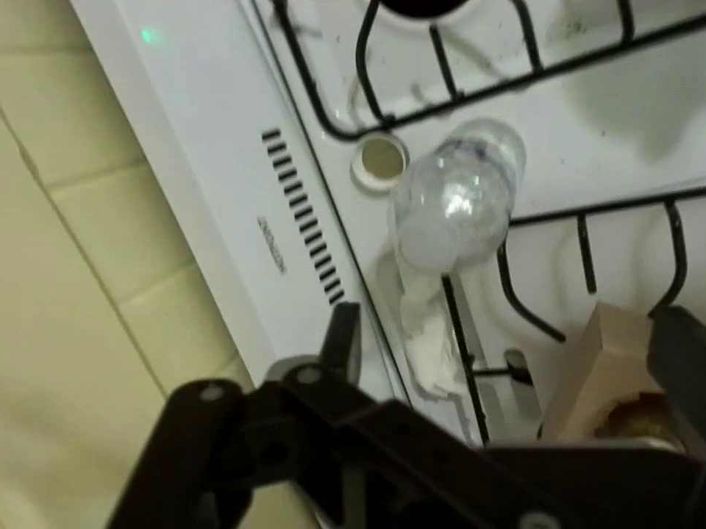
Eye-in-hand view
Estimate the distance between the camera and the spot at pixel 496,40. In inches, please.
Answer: 15.4 inches
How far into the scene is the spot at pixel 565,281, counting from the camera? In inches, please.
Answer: 16.1 inches
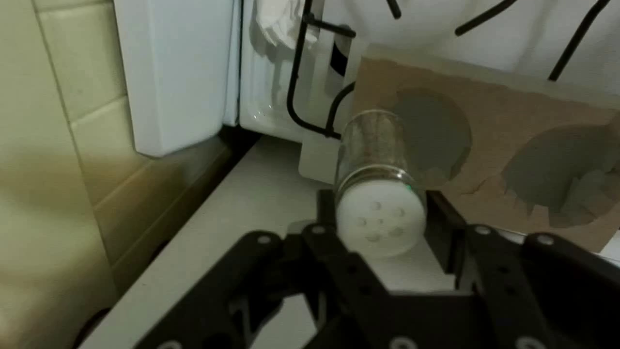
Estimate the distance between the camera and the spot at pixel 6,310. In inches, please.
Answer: 11.2 inches
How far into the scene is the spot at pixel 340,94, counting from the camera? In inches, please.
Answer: 14.5 inches
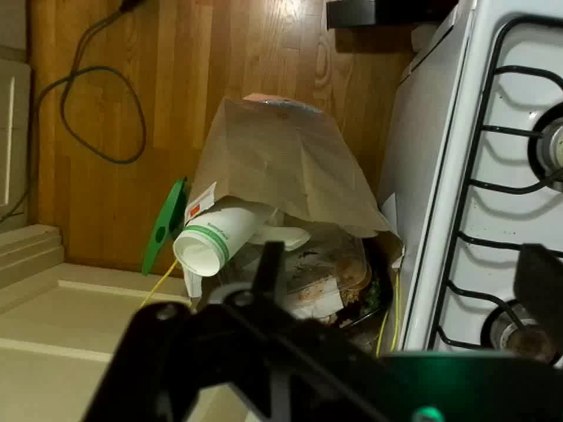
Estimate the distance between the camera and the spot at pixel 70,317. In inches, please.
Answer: 47.2 inches
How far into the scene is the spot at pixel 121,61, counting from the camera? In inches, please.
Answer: 55.6 inches
